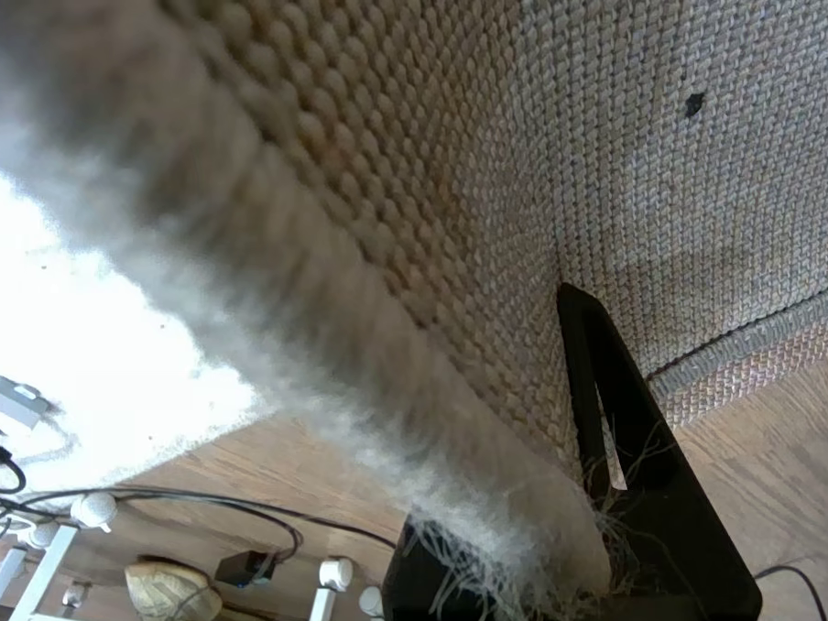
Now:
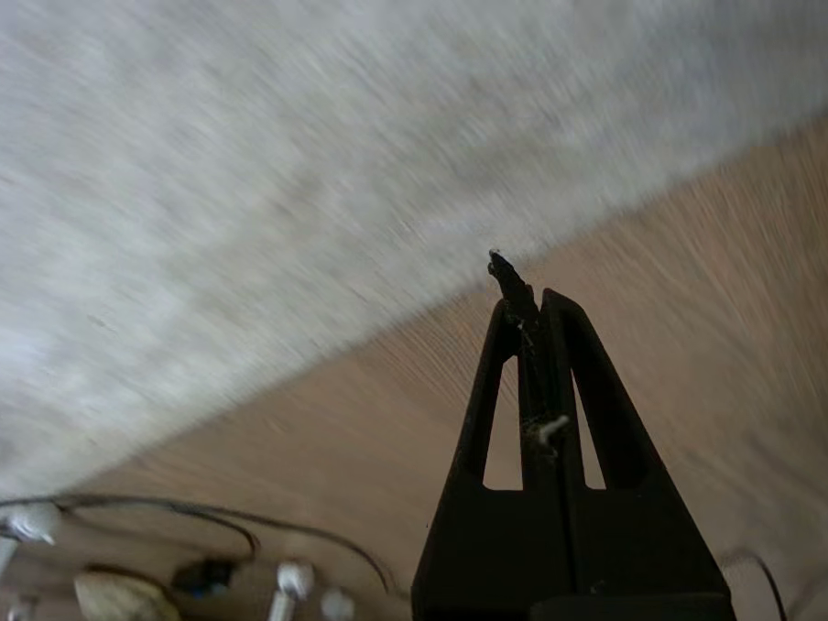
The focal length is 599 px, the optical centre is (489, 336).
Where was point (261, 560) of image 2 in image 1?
[304, 555]
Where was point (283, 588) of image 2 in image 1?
[324, 583]
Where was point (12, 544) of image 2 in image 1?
[71, 531]
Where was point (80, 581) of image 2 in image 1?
[130, 570]
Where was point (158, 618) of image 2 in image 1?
[203, 608]
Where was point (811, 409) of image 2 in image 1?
out of view
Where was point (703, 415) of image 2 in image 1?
[750, 426]
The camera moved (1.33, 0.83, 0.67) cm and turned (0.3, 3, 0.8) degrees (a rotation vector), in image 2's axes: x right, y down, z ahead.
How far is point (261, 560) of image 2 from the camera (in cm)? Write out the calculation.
Same point in image 1: (304, 555)
Lens distortion: small
Corrected for the turn = (304, 555) rotated by (-0.3, -3, -0.8) degrees = (272, 565)
Shift in x = 272 − 261 = 11 px
Pixels from centre = 272 − 489 = -217 px
Depth = (focal length × move right − pixels from centre × move ahead) / shift = (599 × 1.33 − (-217) × 0.67) / 11 = (796.67 − (-145.39)) / 11 = 942.06 / 11 = 85.6 cm
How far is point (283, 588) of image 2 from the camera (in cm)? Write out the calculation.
Same point in image 1: (324, 583)
Lens distortion: small
Corrected for the turn = (324, 583) rotated by (-0.3, -3, -0.8) degrees = (293, 593)
Shift in x = 293 − 283 = 10 px
Pixels from centre = 293 − 489 = -196 px
Depth = (focal length × move right − pixels from centre × move ahead) / shift = (599 × 1.33 − (-196) × 0.67) / 10 = (796.67 − (-131.32)) / 10 = 927.99 / 10 = 92.8 cm
